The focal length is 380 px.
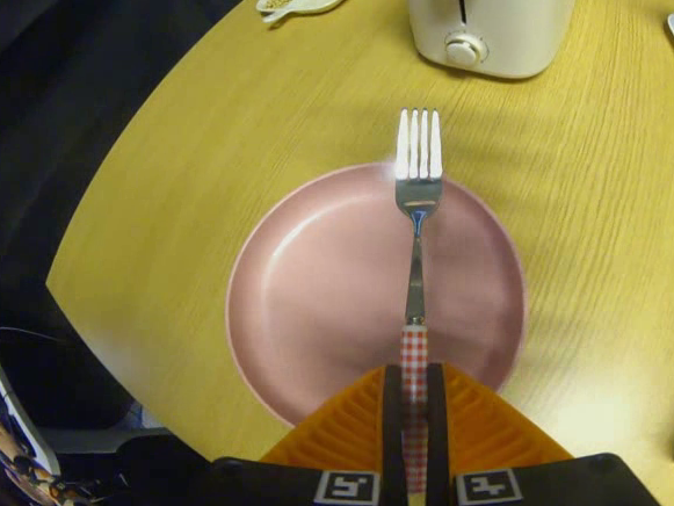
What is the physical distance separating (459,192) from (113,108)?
2.852ft

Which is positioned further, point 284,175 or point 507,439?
point 284,175

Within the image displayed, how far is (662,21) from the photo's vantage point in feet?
0.725

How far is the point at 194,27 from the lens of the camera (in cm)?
74.4

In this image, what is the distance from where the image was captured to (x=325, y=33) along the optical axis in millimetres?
379

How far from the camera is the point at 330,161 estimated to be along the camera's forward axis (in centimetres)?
30.3

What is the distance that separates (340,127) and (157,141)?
0.249 meters

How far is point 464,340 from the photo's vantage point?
215 millimetres

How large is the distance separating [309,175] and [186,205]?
0.438 feet

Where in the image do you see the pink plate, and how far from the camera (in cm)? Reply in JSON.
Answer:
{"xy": [316, 279], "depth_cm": 26.3}

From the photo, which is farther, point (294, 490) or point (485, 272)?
point (485, 272)

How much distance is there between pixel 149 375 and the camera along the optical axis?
30.5 cm

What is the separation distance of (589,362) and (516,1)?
280 mm

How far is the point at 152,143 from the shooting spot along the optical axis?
414mm

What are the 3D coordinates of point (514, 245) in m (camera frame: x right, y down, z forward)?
(0.102, -0.004, 0.204)

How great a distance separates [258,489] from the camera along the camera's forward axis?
0.217 ft

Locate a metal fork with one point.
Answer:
[417, 174]

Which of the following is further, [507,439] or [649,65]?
[649,65]

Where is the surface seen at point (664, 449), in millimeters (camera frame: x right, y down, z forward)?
(193, 156, 141)
